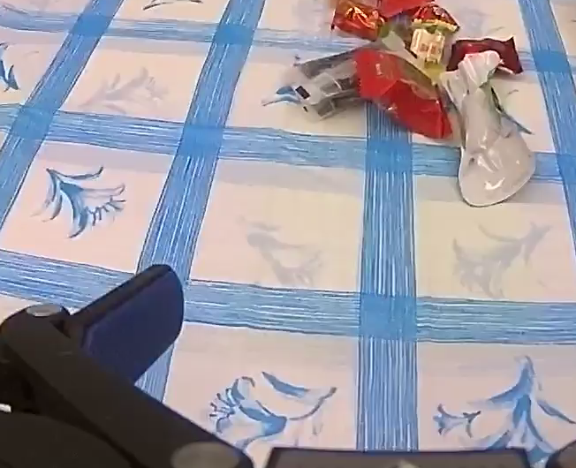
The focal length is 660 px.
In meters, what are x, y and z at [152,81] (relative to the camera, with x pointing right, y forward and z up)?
(-0.093, 0.429, 0.099)

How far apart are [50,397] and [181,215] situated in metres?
0.281

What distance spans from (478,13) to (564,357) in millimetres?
294

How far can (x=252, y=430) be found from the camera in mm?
287

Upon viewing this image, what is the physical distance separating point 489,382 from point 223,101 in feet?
0.780

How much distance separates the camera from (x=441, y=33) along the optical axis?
42.2 centimetres

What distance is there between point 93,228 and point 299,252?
0.376 ft

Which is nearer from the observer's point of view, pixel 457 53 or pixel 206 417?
pixel 206 417

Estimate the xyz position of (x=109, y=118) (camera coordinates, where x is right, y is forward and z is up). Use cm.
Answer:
(-11.5, 40.7, 6.9)

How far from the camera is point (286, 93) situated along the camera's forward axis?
42.0 centimetres

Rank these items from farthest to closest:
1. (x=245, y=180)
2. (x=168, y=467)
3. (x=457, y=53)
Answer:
(x=457, y=53)
(x=245, y=180)
(x=168, y=467)

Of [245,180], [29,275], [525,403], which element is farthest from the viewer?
[245,180]

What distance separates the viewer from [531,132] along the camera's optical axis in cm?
39.6

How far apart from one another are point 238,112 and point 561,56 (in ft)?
0.792

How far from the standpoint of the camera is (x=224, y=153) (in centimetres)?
38.8

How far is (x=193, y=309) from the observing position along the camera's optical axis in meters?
0.325

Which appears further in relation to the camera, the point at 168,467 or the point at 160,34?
the point at 160,34

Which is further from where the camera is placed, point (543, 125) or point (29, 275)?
point (543, 125)

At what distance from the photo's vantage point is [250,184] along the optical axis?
0.374m

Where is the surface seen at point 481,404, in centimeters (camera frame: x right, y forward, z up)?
(8.6, 29.0, -8.1)

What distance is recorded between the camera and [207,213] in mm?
362

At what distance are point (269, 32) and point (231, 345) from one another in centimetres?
24.8

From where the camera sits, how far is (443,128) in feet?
1.276
